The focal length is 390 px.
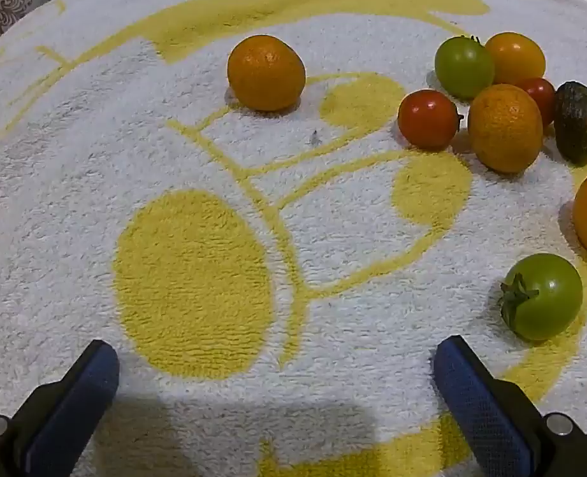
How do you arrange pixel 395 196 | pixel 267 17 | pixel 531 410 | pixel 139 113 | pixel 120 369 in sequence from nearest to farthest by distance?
pixel 531 410 < pixel 120 369 < pixel 395 196 < pixel 139 113 < pixel 267 17

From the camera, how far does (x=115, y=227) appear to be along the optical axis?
137mm

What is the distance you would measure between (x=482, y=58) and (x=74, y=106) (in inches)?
8.73

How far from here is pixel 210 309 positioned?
0.120 metres

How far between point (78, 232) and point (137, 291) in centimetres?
3.9

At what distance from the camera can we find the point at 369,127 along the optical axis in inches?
6.85

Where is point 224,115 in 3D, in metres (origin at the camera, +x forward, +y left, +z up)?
(0.176, 0.032, 0.058)

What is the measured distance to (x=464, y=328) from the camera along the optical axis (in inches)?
4.57

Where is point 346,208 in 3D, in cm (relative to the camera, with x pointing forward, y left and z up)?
(14.5, -2.0, 1.1)

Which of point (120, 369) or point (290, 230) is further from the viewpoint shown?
point (290, 230)

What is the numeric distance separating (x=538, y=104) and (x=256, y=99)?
14.2 cm

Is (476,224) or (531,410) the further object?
(476,224)

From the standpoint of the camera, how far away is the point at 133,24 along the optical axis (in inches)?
9.31

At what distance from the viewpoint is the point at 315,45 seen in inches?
8.69

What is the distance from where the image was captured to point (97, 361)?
0.093 metres

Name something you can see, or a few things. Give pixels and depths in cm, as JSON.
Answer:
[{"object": "red tomato", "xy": [429, 119], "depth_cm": 15.5}, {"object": "lone orange", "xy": [265, 72], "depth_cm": 16.2}, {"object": "green tomato", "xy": [463, 67], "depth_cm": 17.7}, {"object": "dark fruit", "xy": [580, 122], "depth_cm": 14.5}]

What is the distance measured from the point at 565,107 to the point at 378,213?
113 millimetres

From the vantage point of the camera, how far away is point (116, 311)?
0.384ft
